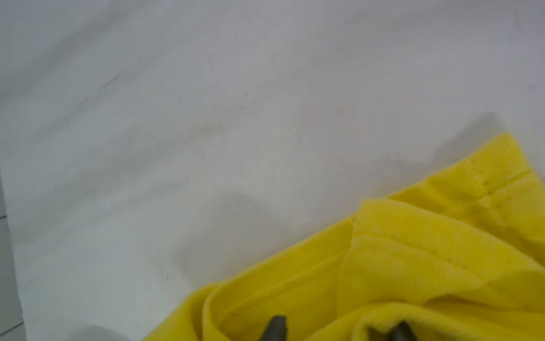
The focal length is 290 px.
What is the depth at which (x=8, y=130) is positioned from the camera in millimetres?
183

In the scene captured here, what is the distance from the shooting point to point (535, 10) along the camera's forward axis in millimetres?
67

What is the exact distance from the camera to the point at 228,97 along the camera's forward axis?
0.385ft

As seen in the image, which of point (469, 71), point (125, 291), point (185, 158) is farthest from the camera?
point (125, 291)

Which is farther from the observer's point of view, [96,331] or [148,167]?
[96,331]

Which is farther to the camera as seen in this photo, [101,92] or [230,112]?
[101,92]

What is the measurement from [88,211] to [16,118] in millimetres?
59

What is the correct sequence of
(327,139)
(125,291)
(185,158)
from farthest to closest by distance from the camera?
(125,291), (185,158), (327,139)

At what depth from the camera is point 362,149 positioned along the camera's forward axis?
0.10 meters

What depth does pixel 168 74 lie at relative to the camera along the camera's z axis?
128 mm

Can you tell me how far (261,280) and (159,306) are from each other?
0.08m

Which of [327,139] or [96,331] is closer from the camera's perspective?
[327,139]

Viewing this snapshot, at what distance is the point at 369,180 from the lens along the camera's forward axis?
99 millimetres

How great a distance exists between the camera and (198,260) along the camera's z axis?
0.14m

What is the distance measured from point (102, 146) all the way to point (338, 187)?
11.6 centimetres

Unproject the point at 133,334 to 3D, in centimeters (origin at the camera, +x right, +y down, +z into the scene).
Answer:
(-7.4, 8.4, 17.9)

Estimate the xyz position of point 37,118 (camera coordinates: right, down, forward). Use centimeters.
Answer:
(-11.6, -2.5, 17.0)

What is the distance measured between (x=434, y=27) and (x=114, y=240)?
170 mm

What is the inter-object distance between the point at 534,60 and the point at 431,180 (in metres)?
0.04

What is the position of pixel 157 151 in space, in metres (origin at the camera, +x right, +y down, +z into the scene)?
(-0.049, -0.008, 0.140)

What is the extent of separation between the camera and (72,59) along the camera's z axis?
0.15m

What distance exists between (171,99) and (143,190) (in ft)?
0.15

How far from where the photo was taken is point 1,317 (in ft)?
0.78
